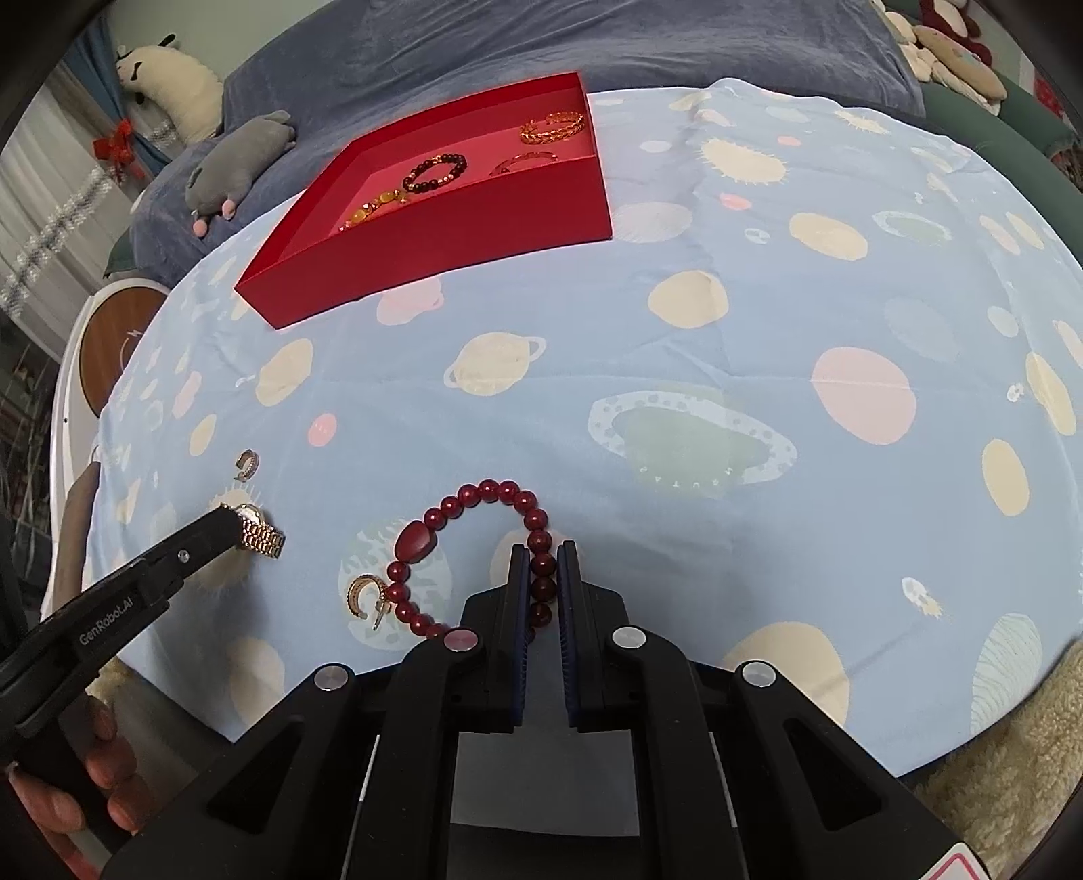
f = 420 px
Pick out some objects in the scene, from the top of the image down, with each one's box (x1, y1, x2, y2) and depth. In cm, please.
1. red box: [236, 73, 612, 328]; 17.4 cm
2. black bead bracelet: [402, 153, 467, 194]; 29.1 cm
3. gold earring: [235, 449, 259, 482]; 19.7 cm
4. gold earring: [347, 574, 391, 630]; 14.0 cm

